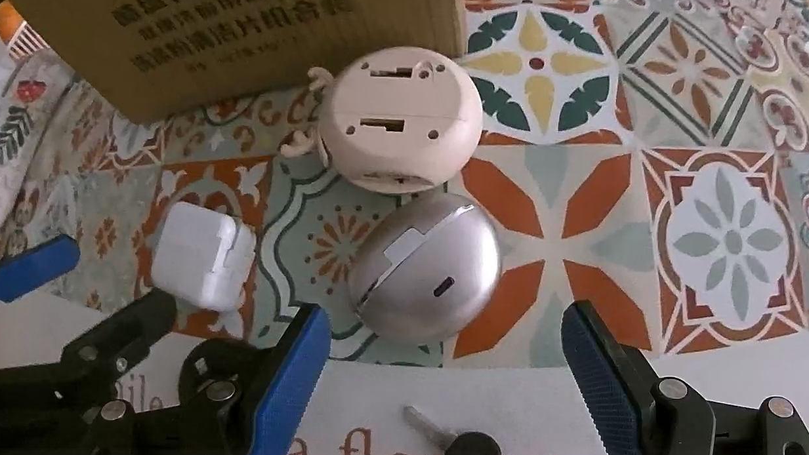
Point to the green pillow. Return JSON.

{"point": null}

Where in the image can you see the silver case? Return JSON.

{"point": [426, 269]}

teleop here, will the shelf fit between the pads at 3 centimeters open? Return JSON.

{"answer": null}

